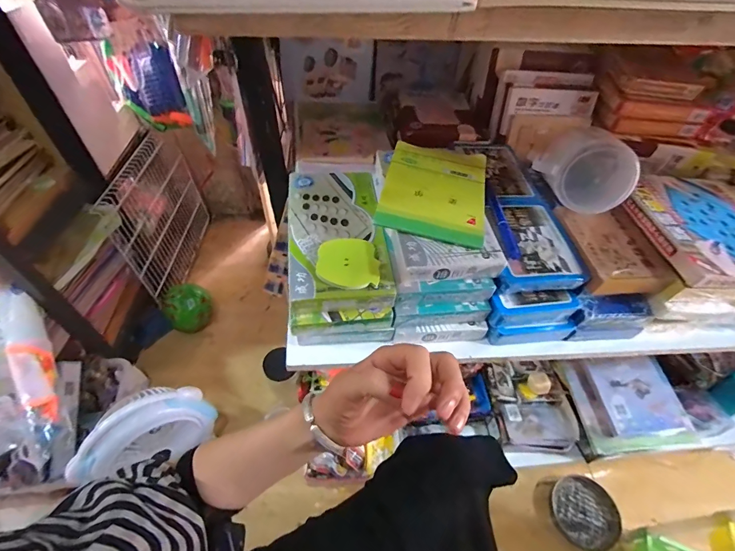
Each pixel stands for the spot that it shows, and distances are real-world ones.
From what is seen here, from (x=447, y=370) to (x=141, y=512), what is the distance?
0.241 meters

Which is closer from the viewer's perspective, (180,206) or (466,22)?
(466,22)

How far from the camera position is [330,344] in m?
0.436

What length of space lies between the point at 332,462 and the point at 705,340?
2.167 feet

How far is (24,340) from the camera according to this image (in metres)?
0.678

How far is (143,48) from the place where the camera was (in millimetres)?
918

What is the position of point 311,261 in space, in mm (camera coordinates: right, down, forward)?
(-63, -16, 405)

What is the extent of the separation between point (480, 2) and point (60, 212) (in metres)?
0.963

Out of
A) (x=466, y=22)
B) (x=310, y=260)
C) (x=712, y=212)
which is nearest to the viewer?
(x=466, y=22)

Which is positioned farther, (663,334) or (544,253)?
(663,334)

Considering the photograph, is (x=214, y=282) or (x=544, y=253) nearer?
(x=544, y=253)

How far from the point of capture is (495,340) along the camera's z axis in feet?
1.460

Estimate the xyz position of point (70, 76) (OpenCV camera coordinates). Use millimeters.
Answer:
(-686, -459, 824)

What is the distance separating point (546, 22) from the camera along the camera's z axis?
186mm

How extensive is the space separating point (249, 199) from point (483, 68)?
1050 millimetres

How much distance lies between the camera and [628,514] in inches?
33.54

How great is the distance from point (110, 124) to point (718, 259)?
4.288 ft

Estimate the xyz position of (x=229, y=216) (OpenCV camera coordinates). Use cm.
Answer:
(-55.7, -23.6, 144.1)

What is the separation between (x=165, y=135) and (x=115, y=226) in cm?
36.5

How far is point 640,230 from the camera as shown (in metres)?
0.446

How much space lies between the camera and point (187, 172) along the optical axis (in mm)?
1245

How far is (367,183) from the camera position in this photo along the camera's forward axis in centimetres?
49.9

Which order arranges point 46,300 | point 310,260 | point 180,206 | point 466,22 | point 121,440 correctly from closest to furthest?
1. point 466,22
2. point 310,260
3. point 121,440
4. point 46,300
5. point 180,206
